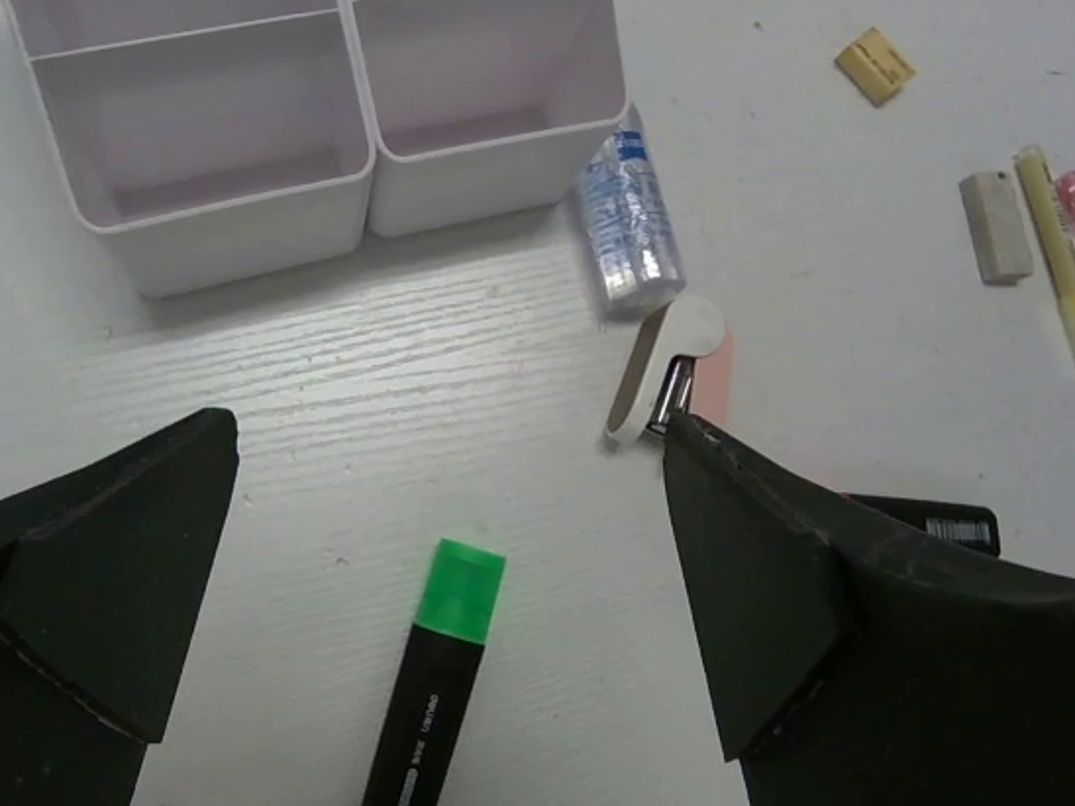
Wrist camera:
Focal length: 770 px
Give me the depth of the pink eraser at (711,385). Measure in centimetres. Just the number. 30.7
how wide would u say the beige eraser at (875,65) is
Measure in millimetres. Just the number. 35
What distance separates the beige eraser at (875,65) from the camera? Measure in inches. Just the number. 15.1
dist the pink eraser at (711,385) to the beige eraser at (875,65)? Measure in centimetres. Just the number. 20.3
